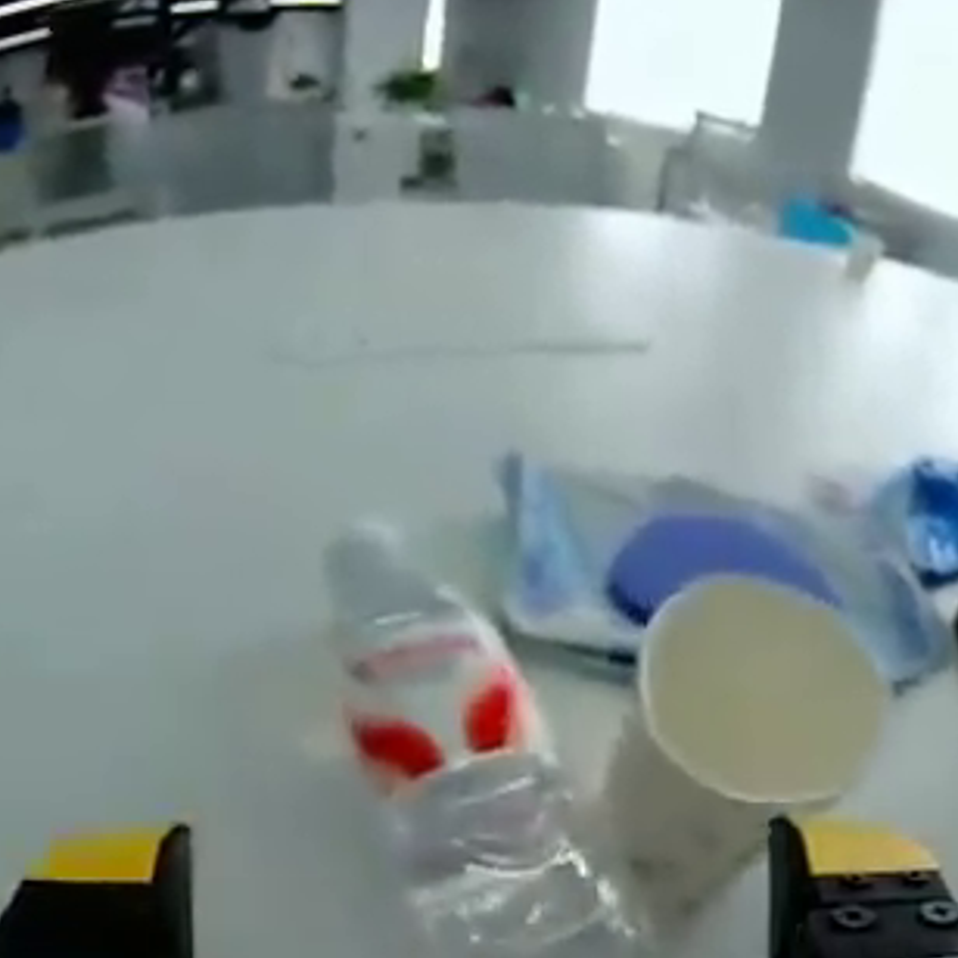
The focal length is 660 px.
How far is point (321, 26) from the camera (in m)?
4.000
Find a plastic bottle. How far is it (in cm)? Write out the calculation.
Pixel: (471, 738)
Edges: (381, 806), (552, 749)
Apparent size = sqrt((552 - 381)^2 + (806 - 749)^2) = 180 px
Physical size ≈ 4.5 cm
Depth = focal length * physical size / apparent size = 660 * 4.5 / 180 = 16.5 cm
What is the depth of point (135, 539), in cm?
28.4
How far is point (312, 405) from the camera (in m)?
0.390
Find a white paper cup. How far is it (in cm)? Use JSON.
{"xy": [754, 723], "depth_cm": 16.7}
